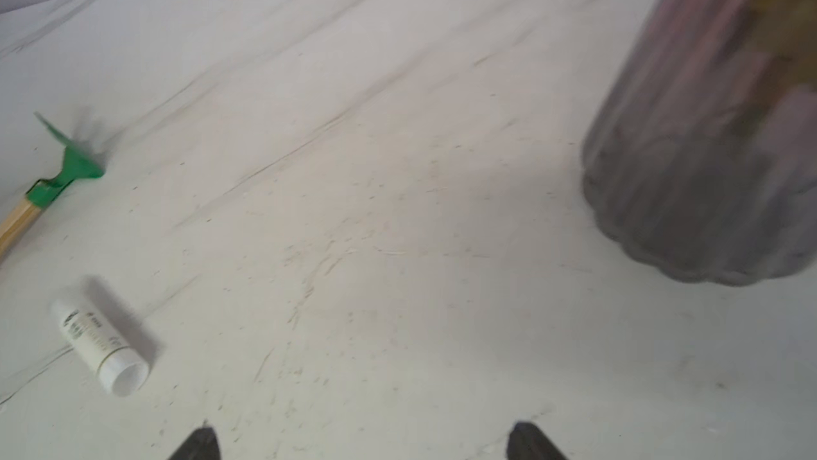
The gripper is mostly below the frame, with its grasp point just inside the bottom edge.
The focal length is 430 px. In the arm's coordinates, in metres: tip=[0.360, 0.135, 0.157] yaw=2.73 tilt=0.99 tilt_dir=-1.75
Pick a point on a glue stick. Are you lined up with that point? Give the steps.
Glue stick: at (101, 347)
Spot straight below the gripper: (454, 451)
Offset right in the picture ~ -0.225 m
Offset up in the picture ~ 0.055 m
Picture right, in the arm's axes = (cos(yaw), sin(yaw)) = (cos(2.73), sin(2.73)) = (-0.916, 0.400)
Picture up, in the arm's axes = (-sin(yaw), cos(yaw)) = (-0.400, -0.916)
Move = offset right * picture right + offset up * picture up = -0.225 * (-0.916, 0.400) + 0.055 * (-0.400, -0.916) = (0.184, -0.140) m
Goal = tip + move = (0.360, 0.135) + (0.184, -0.140) = (0.544, -0.005) m
Length of the move = sqrt(0.184**2 + (-0.140)**2) = 0.231 m
Lined up (within 0.02 m)? 0.231 >= 0.02, so no
